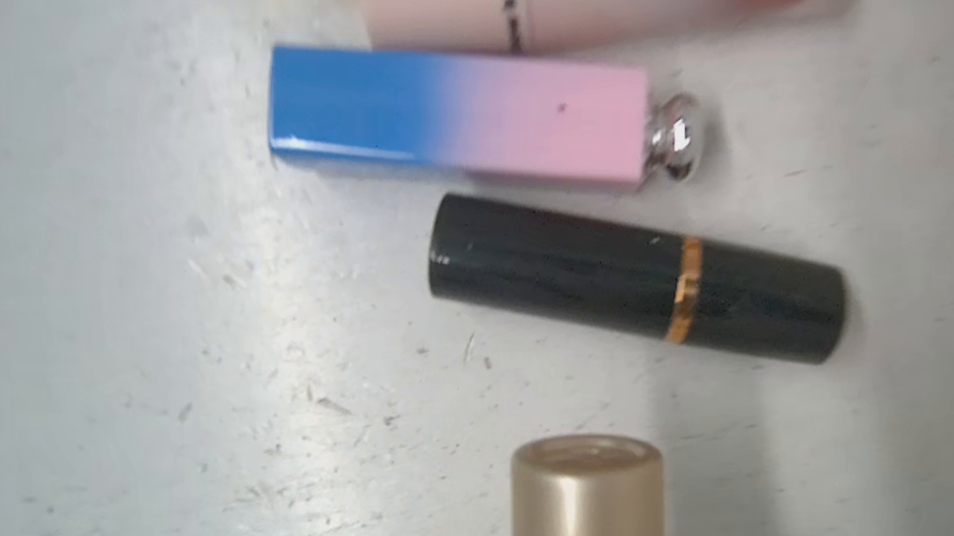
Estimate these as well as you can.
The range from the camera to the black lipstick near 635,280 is 12.1 centimeters.
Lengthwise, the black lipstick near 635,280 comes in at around 8.1 centimeters.
